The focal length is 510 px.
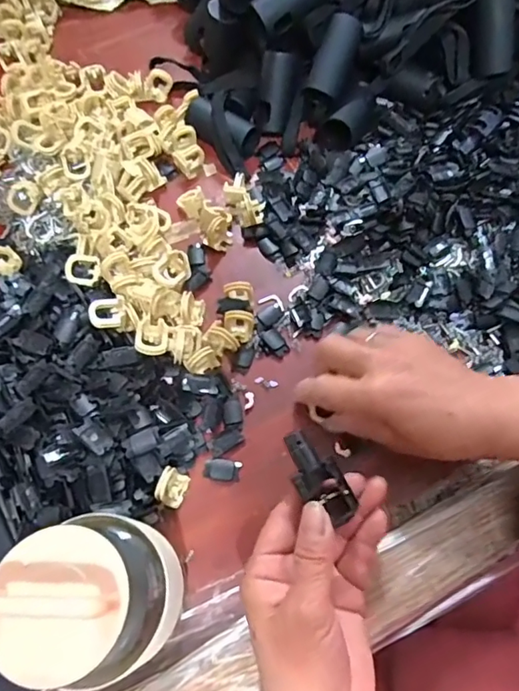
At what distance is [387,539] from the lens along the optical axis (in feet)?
1.03

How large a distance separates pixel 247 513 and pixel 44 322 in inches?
7.49

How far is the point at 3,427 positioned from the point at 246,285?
0.18 metres

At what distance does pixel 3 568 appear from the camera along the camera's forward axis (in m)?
0.22

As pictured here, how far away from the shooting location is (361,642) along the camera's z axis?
0.27 meters

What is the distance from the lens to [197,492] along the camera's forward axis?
33.5 cm

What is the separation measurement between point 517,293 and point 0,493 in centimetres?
37.7

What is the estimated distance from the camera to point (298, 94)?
0.43m

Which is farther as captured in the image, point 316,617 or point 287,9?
point 287,9

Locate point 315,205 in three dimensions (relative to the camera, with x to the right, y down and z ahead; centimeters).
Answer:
(4.6, -11.5, 41.5)

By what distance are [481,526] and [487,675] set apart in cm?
13.3

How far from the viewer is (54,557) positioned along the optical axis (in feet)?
0.73

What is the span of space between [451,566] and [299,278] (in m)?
0.22

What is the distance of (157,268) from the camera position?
369 millimetres

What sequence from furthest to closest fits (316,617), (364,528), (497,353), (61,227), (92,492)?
(61,227) → (497,353) → (92,492) → (364,528) → (316,617)

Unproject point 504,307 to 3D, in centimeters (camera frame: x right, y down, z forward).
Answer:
(17.8, -2.8, 36.4)

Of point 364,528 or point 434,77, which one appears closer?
point 364,528

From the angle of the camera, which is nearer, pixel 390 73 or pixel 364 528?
pixel 364 528

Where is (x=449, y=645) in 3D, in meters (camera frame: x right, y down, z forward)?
(0.147, 0.231, 0.391)

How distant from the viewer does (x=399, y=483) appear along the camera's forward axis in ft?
1.12

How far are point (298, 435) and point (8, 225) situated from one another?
306 mm

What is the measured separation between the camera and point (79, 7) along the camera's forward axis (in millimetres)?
516

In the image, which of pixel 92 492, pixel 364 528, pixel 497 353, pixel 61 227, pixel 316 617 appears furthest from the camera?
pixel 61 227
